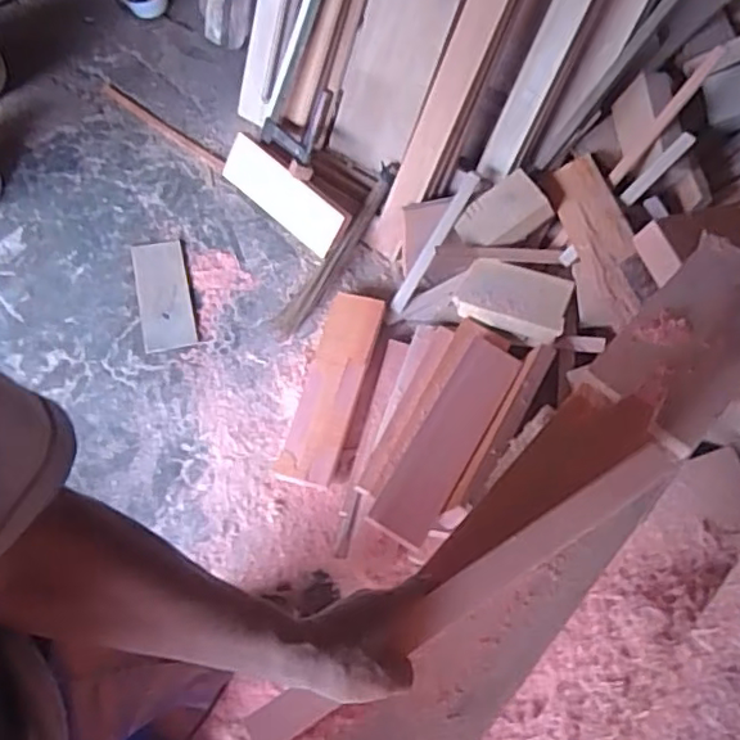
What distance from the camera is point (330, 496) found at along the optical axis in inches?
55.18

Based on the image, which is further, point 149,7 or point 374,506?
point 149,7

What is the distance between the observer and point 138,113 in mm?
1822

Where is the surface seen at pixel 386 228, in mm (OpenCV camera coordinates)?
(37, -326, 1653)

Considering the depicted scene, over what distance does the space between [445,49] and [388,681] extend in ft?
4.41

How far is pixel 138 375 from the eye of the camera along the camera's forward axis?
59.19 inches

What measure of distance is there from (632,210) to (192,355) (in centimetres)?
96.4

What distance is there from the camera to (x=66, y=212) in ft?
5.46

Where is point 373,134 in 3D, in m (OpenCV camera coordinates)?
(0.007, -0.542, 1.654)

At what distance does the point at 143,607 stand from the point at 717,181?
5.064 feet

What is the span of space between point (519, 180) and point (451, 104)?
22.1 centimetres

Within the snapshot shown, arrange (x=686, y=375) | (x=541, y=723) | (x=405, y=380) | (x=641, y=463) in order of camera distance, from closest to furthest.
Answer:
1. (x=641, y=463)
2. (x=686, y=375)
3. (x=541, y=723)
4. (x=405, y=380)

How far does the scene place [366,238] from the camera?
1651 mm

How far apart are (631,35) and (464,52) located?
331 millimetres

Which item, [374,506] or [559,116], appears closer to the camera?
[374,506]

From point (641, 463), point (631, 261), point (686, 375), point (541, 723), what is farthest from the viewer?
point (631, 261)

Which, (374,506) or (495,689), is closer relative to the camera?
(495,689)

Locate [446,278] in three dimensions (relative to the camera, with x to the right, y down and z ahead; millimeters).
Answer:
(170, -204, 1596)

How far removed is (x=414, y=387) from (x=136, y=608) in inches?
40.56

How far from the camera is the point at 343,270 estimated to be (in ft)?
5.30

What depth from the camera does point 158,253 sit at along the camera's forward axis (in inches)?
64.32

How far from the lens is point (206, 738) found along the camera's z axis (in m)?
1.14

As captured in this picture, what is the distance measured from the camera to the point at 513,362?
141.2cm
